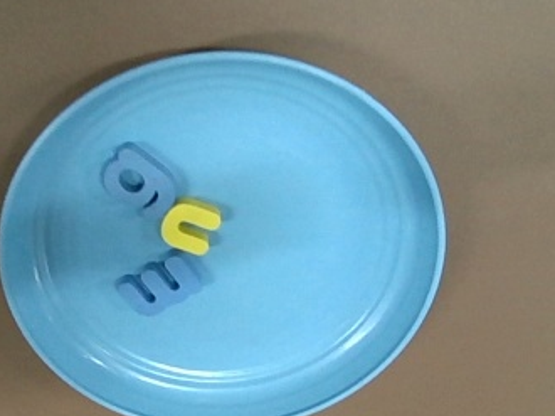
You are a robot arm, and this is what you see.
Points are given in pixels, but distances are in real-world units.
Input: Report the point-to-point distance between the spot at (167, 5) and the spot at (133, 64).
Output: It's about 0.027 m.
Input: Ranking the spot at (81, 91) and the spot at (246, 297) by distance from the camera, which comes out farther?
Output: Probably the spot at (246, 297).
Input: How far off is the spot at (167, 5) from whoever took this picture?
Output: That's 0.257 m.
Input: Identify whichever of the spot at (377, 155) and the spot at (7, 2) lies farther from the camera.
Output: It's the spot at (377, 155).
